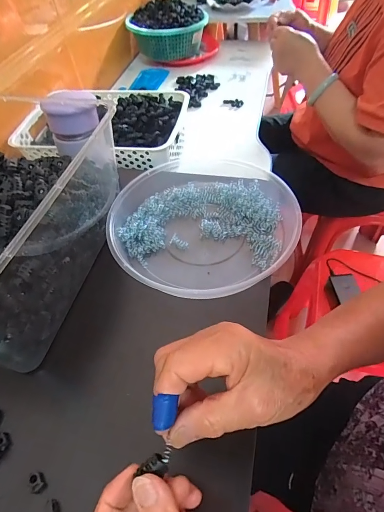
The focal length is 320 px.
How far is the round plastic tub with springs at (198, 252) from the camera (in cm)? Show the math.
Edges: (105, 229), (301, 229)
True span ≈ 26.1 cm
Apparent span = 301 − 105 = 196 px
Depth = focal length × true span ÷ apparent span = 320 × 26.1 ÷ 196 = 42.6 cm
